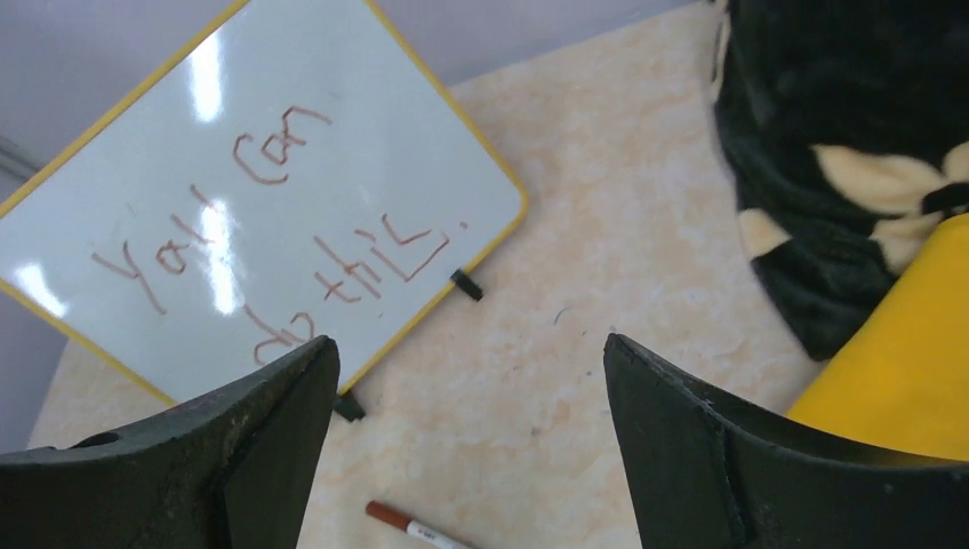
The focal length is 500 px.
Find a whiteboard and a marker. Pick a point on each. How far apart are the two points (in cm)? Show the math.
Whiteboard: pixel (264, 212), depth ≈ 39.8 cm
Marker: pixel (378, 509), depth ≈ 40.1 cm
Difference across the image ≈ 25.9 cm
Depth difference = 40.1 − 39.8 = 0.3 cm
Distance = √(difference across the image² + depth difference²) = √(25.9² + 0.3²) = 25.9 cm
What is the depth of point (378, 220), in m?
0.425
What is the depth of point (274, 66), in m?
0.379
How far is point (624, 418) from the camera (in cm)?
13.3
